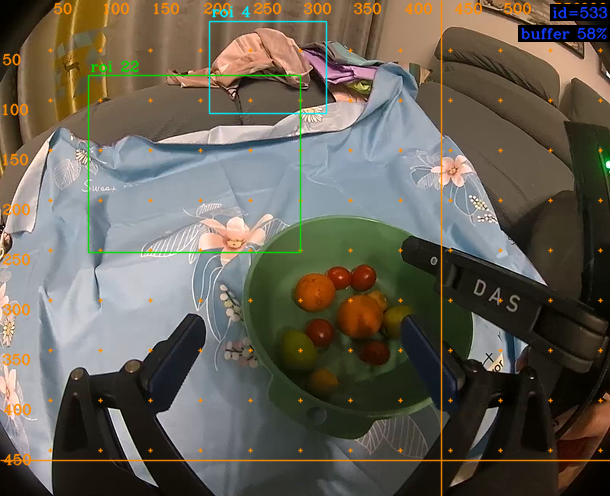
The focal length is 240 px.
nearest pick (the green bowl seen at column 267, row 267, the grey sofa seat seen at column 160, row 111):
The green bowl
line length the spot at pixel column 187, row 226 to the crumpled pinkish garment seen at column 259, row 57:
45.0 cm
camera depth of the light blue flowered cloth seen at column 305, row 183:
42.8 cm
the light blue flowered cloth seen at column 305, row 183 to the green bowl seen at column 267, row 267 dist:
26.1 cm
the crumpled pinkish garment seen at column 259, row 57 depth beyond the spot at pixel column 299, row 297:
17.7 cm
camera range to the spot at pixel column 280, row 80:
48.8 cm
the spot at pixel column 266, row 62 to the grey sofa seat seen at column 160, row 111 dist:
27.0 cm
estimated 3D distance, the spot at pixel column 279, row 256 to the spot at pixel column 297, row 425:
16.1 cm
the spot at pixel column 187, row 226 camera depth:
27.8 cm
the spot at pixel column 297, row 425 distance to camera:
16.2 cm
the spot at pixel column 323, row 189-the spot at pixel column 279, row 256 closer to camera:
The spot at pixel column 279, row 256
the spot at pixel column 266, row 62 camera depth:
41.5 cm
